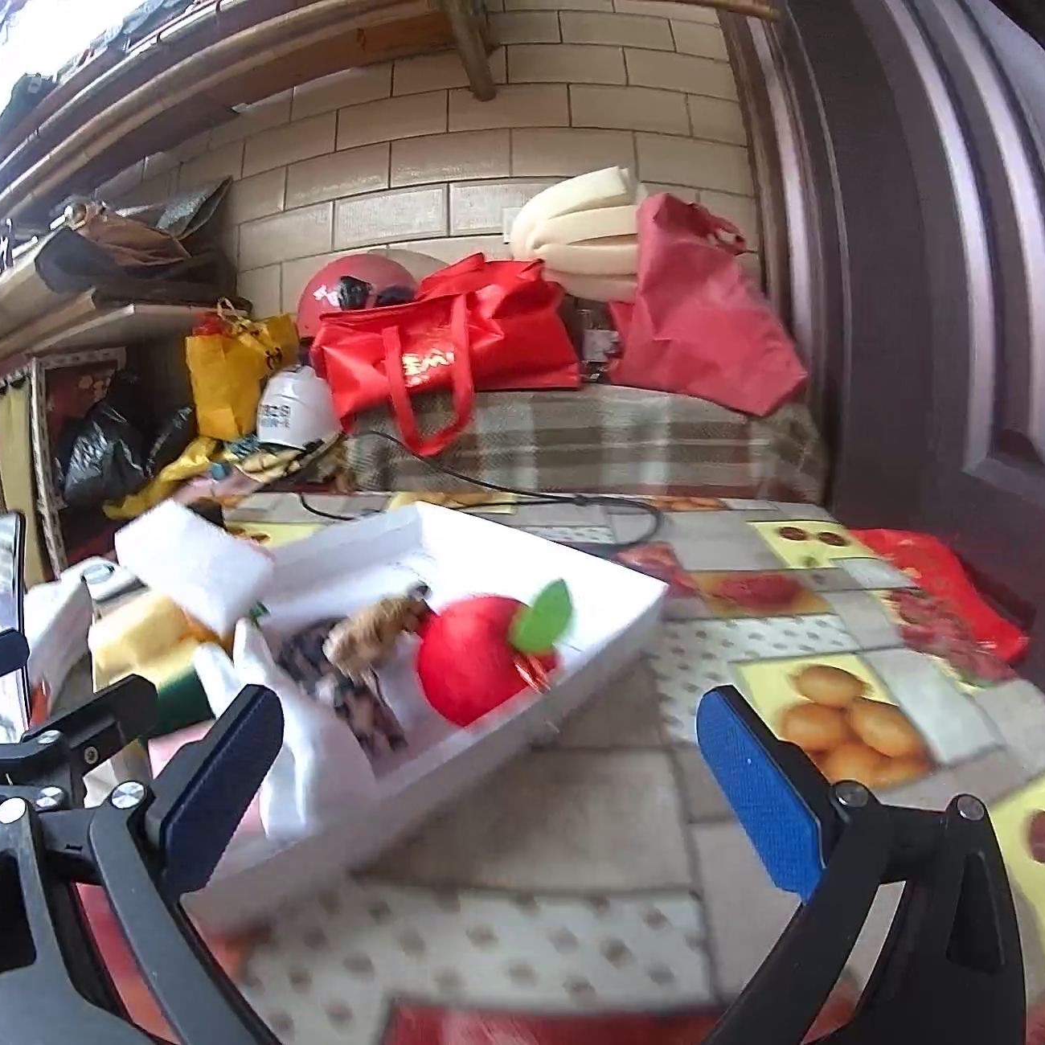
range the white tray located at (x=336, y=571) to the red plush apple located at (x=484, y=647) (mm): 230
the red plush apple located at (x=484, y=647) width (real) (mm): 48
depth at the red plush apple located at (x=484, y=647) (mm): 212
the red plush apple located at (x=484, y=647) major axis length (mm): 79
